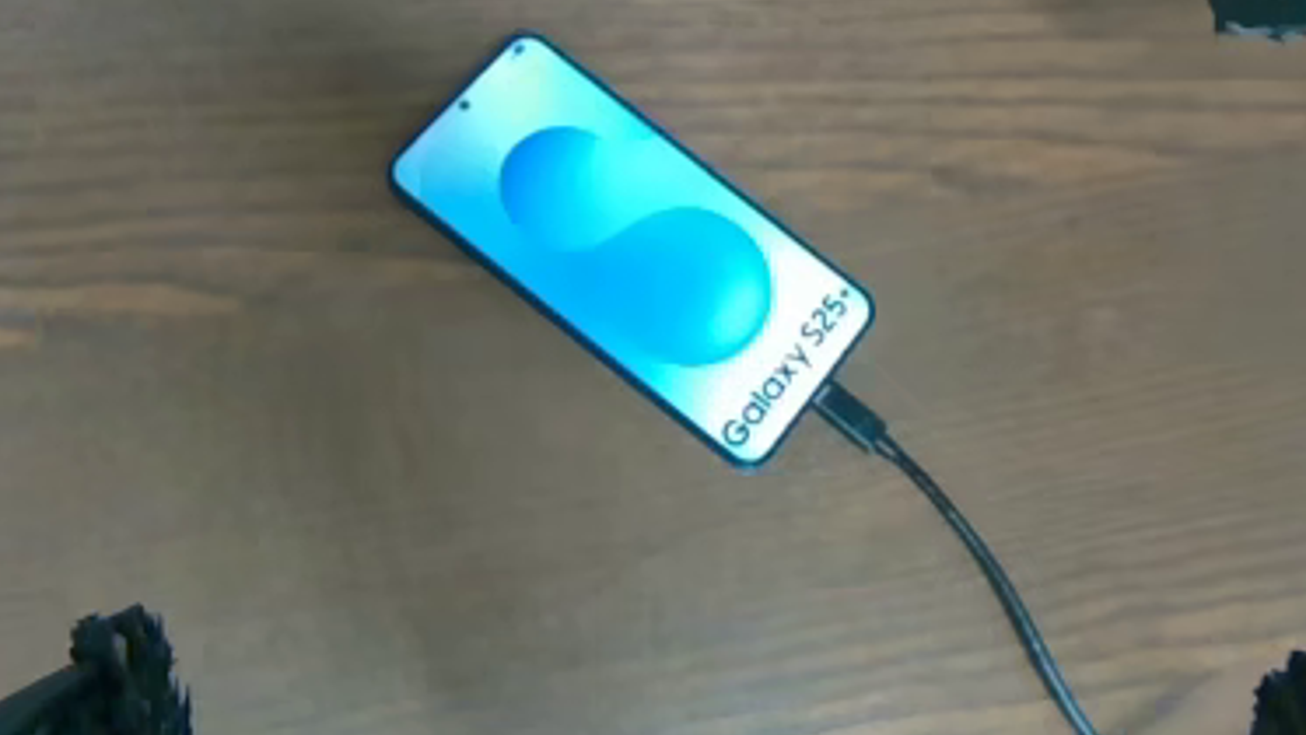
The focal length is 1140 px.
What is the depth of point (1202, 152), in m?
0.44
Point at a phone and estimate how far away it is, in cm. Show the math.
Position in the image: (579, 201)
Endpoints: (453, 103), (818, 391)
Size in the image = √((818 − 453)² + (391 − 103)²) = 465 px
Actual size ≈ 15.5 cm
Distance = focal length × actual size / size in the image = 1140 × 15.5 / 465 = 38.0 cm
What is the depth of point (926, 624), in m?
0.36
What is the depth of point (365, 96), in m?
0.39
